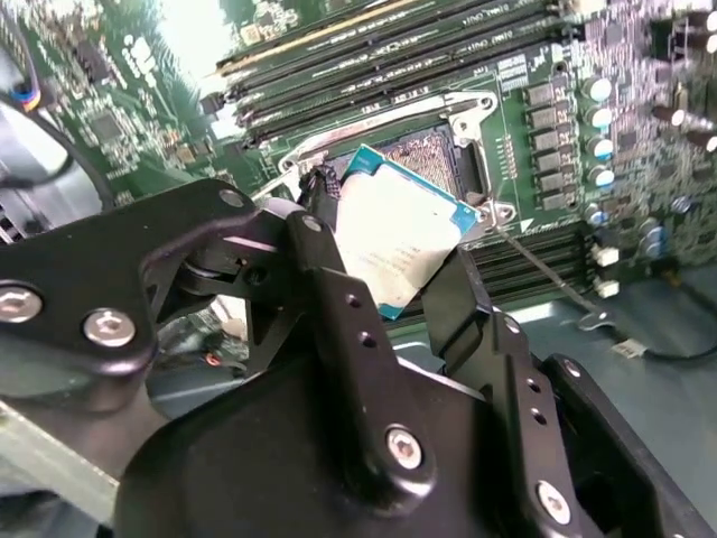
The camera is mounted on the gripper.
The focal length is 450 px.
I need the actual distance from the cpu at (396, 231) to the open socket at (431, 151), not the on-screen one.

2.8 in

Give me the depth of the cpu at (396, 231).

5.9 in

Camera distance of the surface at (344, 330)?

3.2 in

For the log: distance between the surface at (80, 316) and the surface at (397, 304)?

4.6 in

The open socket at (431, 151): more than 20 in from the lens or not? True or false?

false

